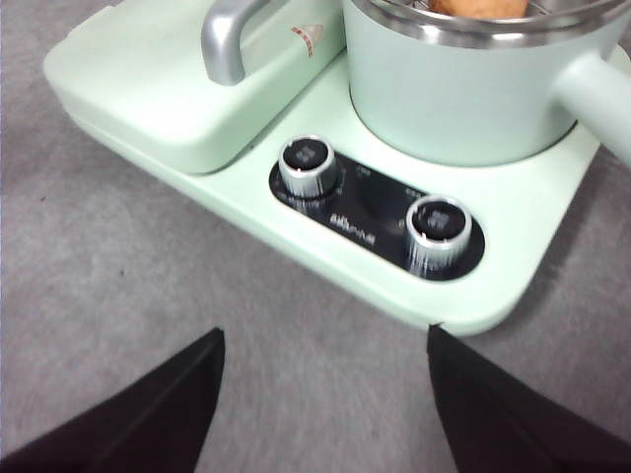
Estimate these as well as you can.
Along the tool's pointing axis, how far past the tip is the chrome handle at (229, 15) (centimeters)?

Roughly 18.0 centimeters.

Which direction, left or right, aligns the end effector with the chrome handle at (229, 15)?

Left!

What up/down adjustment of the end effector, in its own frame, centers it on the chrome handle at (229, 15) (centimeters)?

9.7 centimeters up.

